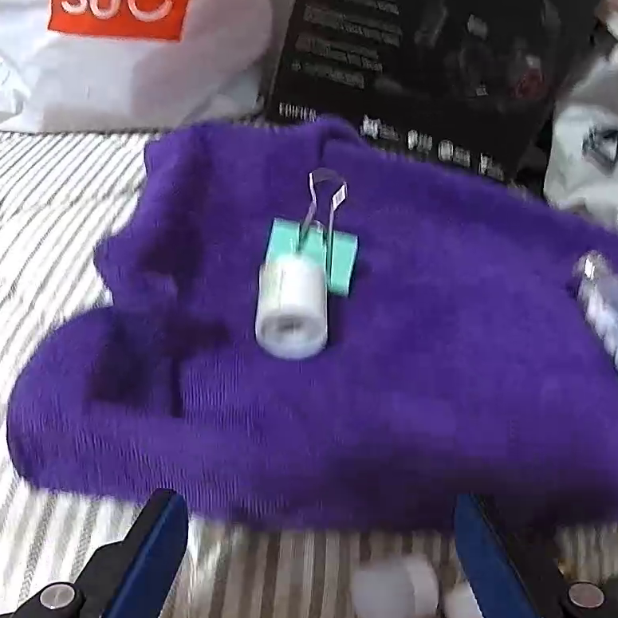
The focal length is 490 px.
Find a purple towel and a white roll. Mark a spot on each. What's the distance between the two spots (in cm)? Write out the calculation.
Purple towel: pixel (463, 370), depth ~ 22.3 cm
White roll: pixel (290, 327), depth ~ 19.2 cm
Offset across the image ~ 8.1 cm
Depth offset = 22.3 - 19.2 = 3.1 cm
Total distance = sqrt(offset across the image**2 + depth offset**2) = sqrt(8.1**2 + 3.1**2) = 8.7 cm
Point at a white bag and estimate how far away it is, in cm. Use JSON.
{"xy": [118, 3], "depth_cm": 20.0}
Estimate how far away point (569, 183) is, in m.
0.348
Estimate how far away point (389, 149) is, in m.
0.360
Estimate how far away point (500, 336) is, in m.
0.245
